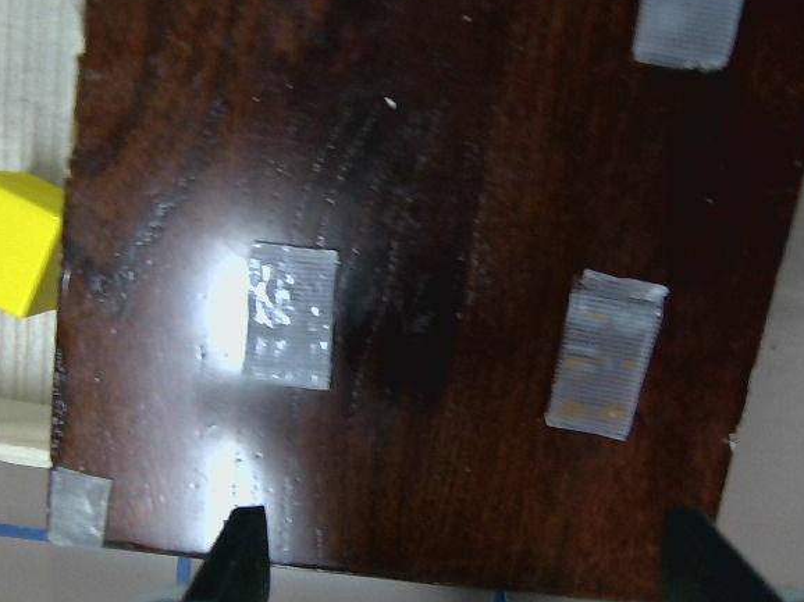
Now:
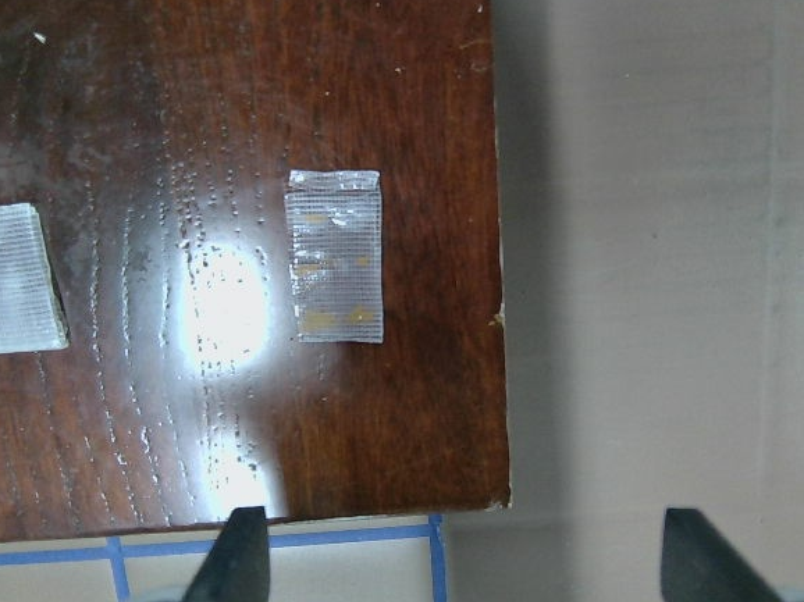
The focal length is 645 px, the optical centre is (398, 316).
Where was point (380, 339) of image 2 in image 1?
[623, 437]
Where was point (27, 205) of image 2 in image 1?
[333, 252]
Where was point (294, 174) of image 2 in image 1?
[588, 273]
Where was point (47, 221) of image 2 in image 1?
[346, 271]
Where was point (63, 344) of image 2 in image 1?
[324, 385]
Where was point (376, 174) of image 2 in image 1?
[663, 289]
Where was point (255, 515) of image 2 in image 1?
on the gripper
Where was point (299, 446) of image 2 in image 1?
[518, 520]
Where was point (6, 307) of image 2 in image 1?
[282, 341]
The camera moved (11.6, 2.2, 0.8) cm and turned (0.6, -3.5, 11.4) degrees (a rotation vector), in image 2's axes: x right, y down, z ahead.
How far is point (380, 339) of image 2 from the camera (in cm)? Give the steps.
Same point in image 1: (623, 437)
Lens distortion: small
Corrected for the turn = (623, 437) rotated by (-0.6, 3.5, -11.4) degrees = (689, 395)
Shift in x = 689 - 380 = 309 px
Pixels from centre = 689 - 398 = 291 px
Depth = (focal length · move right - pixels from centre · move ahead) / shift = (645 · 11.6 - 291 · 0.8) / 309 = (7482 - 232.8) / 309 = 7249.2 / 309 = 23.5 cm
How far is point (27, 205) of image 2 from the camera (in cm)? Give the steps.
Same point in image 1: (333, 252)
Lens distortion: small
Corrected for the turn = (333, 252) rotated by (-0.6, 3.5, -11.4) degrees = (362, 269)
Shift in x = 362 - 27 = 335 px
Pixels from centre = 362 - 398 = -36 px
Depth = (focal length · move right - pixels from centre · move ahead) / shift = (645 · 11.6 - (-36) · 0.8) / 335 = (7482 - (-28.8)) / 335 = 7510.8 / 335 = 22.4 cm
